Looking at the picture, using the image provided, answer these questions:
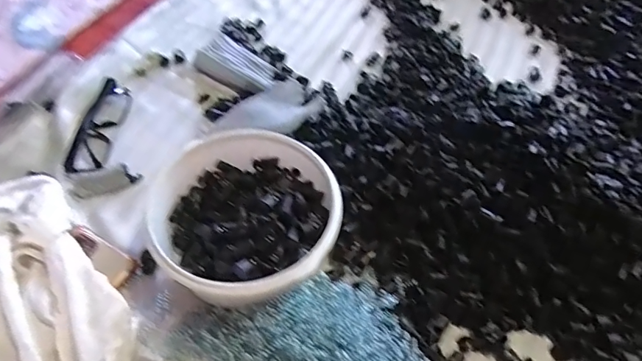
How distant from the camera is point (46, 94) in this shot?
0.545m

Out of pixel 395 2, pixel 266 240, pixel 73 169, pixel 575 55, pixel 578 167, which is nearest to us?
pixel 266 240

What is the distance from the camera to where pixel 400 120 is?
0.486 metres

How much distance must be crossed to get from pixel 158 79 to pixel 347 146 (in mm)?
281

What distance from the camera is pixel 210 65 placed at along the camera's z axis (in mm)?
580

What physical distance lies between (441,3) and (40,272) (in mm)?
639

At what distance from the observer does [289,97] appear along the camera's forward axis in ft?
1.753

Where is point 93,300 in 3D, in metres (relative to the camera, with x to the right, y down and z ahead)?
(-0.187, 0.099, 0.368)

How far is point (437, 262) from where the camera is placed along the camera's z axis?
1.372 ft

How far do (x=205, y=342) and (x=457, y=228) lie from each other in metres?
0.247

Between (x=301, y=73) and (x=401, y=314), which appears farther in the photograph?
(x=301, y=73)

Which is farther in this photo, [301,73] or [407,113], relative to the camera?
[301,73]

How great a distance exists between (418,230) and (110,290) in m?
0.279

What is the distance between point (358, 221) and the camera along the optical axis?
0.436 metres

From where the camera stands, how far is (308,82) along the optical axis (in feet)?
1.941

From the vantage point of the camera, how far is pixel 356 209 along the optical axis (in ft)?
1.438

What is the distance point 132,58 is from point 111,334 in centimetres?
39.1

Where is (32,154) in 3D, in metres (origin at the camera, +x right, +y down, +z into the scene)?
(-0.328, -0.030, 0.508)

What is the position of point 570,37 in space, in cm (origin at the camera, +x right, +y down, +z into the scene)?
(35.3, -20.2, 63.4)

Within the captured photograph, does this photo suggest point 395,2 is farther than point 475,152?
Yes

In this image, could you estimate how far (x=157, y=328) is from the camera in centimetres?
39.3

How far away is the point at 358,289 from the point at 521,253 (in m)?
0.151

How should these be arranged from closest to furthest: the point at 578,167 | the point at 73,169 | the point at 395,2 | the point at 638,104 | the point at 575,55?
the point at 578,167
the point at 73,169
the point at 638,104
the point at 575,55
the point at 395,2
